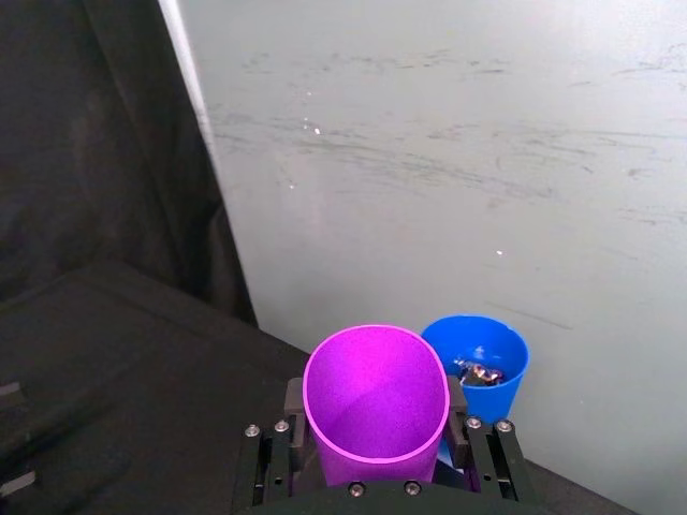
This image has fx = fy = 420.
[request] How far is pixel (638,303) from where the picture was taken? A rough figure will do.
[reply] Roughly 497 millimetres.
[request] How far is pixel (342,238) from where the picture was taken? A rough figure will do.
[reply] Roughly 777 millimetres.
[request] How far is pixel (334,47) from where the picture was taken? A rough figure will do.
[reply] Roughly 603 millimetres.
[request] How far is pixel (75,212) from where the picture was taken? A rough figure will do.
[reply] Roughly 716 millimetres.
